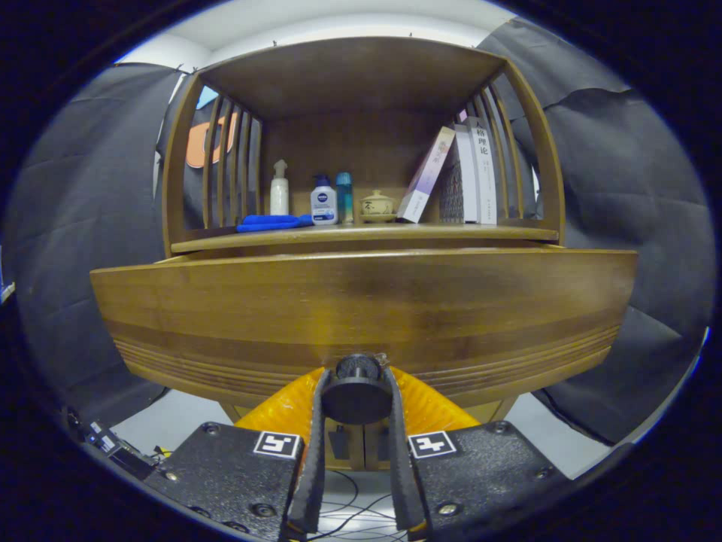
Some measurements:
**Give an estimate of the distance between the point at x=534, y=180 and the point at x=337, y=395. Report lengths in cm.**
114.0

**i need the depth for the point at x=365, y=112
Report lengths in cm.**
50.3

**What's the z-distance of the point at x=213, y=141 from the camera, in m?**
0.307

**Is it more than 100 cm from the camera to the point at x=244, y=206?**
No

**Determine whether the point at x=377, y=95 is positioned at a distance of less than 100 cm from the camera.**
Yes

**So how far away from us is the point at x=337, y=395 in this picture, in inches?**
3.9

